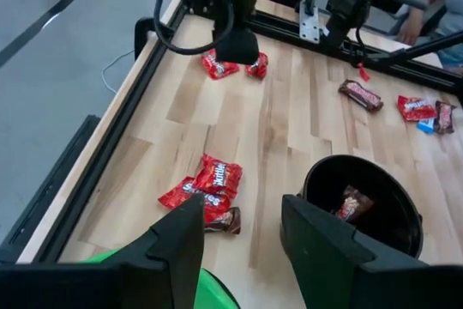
Lining up with the black cup at (363, 206) — what's the left/right and up/down move for the gripper?
Shift it 18.5 centimeters right and 13.7 centimeters down.

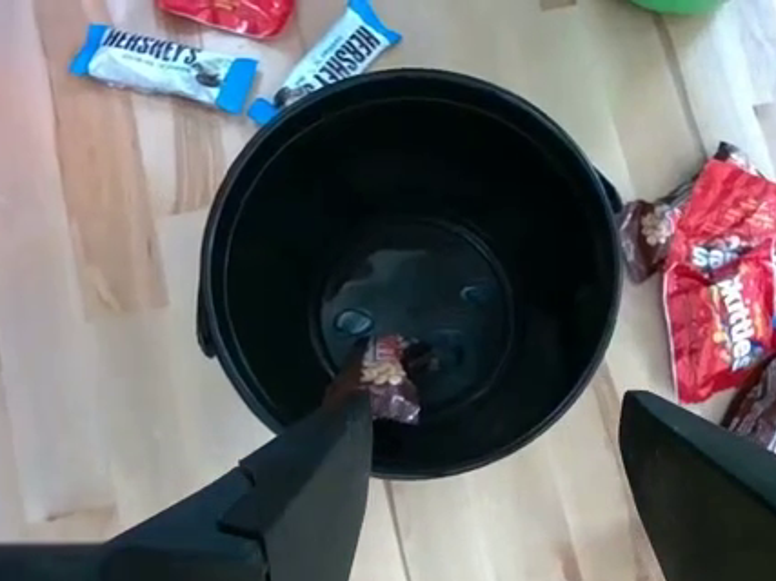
Lining up with the black cup at (244, 202) — what's the left/right and up/down move for the gripper?
Shift it 8.8 centimeters left and 2.1 centimeters up.

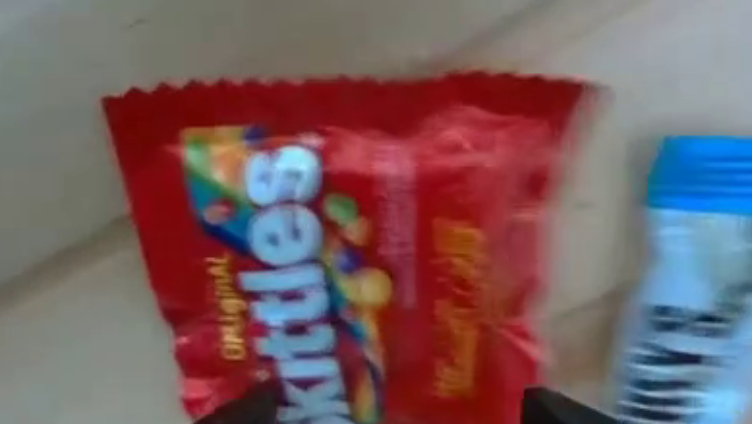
Lining up with the blue-and-white wrapper at (716, 279) — what's the left/right and up/down move for the gripper?
Shift it 5.6 centimeters right and 2.2 centimeters up.

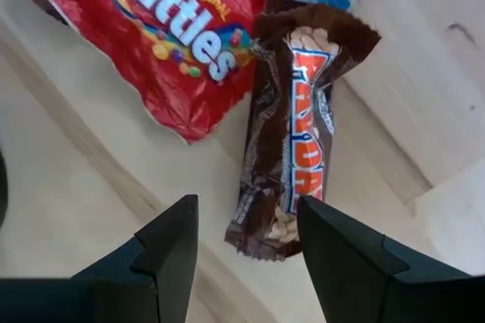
Lining up with the brown wrapped bar at (292, 146) — what's the left/right and up/down move for the gripper?
Shift it 1.1 centimeters right and 2.2 centimeters up.

